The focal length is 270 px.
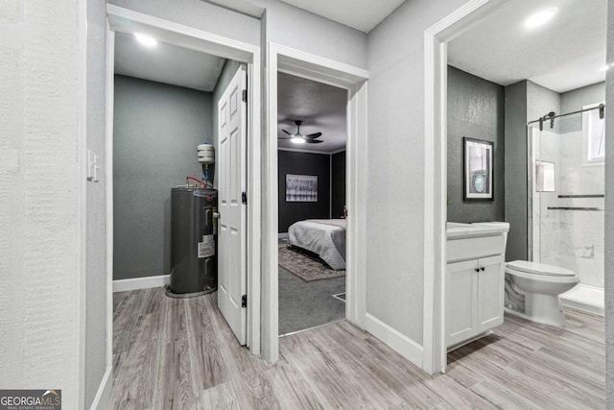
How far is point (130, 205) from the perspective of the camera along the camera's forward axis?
127 inches

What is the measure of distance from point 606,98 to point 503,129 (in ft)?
10.2

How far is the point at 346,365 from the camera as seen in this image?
1774 millimetres

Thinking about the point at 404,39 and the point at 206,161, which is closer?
the point at 404,39

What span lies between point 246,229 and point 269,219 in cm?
25

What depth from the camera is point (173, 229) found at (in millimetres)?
3102

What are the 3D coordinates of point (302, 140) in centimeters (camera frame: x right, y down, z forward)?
(-9, -130, 539)

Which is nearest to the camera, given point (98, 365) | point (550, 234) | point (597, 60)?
point (98, 365)

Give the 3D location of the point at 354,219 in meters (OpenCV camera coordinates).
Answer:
(0.42, 0.13, 2.37)

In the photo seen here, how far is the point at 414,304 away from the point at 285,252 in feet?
12.5

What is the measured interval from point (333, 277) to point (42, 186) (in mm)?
3280

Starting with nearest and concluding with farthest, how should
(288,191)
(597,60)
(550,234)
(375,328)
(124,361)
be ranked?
(124,361) → (375,328) → (597,60) → (550,234) → (288,191)

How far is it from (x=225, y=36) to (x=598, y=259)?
4.30 metres

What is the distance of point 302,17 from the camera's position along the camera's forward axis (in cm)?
192

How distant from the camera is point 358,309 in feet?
7.65

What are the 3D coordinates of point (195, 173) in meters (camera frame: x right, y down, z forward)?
(-1.50, -0.42, 3.57)

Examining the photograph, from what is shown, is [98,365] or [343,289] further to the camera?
[343,289]

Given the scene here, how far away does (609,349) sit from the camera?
535 mm

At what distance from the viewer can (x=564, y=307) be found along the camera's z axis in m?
2.71

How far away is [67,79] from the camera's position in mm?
897

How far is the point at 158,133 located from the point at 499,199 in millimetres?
4160

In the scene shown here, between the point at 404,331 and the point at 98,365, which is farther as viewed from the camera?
the point at 404,331

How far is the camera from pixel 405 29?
1.86m
